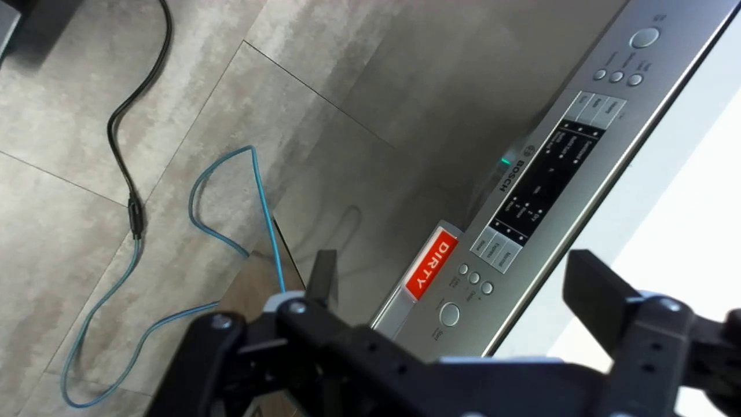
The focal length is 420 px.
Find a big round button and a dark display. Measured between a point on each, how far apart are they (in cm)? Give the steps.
Big round button: at (644, 38), depth ≈ 37.0 cm
Dark display: at (557, 163), depth ≈ 38.0 cm
Difference across the image ≈ 12.9 cm
Depth difference = 38.0 - 37.0 = 1.0 cm
Straight-line distance = √(difference across the image² + depth difference²) = √(12.9² + 1.0²) = 12.9 cm
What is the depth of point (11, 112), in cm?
81.2
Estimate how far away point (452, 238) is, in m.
0.444
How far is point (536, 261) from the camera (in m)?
0.353
